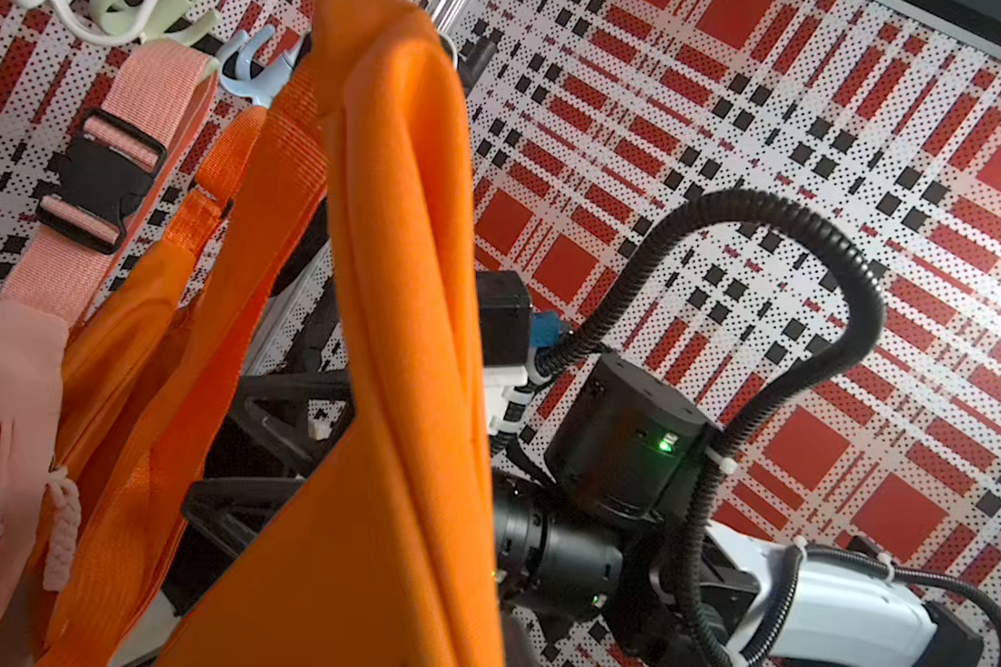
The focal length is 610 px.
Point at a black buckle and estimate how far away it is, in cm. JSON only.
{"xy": [106, 187], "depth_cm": 33.0}
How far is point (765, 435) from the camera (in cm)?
74.7
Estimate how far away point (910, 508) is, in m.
0.691
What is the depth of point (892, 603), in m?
0.392
